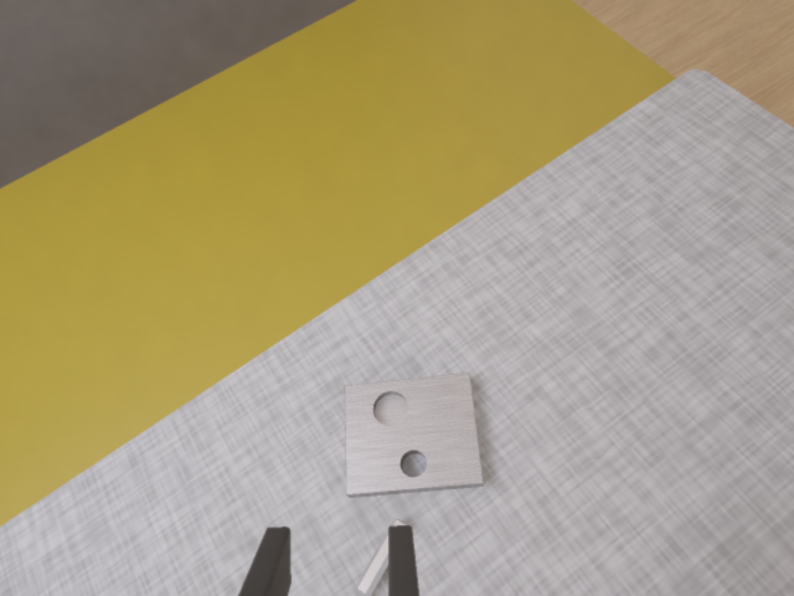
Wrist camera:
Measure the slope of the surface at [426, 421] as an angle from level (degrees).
0
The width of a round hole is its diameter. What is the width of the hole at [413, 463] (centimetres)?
1.4
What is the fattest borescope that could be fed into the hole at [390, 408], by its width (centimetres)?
1.9
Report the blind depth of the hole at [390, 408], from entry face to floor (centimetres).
0.6
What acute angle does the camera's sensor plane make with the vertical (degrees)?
62
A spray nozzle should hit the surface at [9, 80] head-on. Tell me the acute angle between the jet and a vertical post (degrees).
90
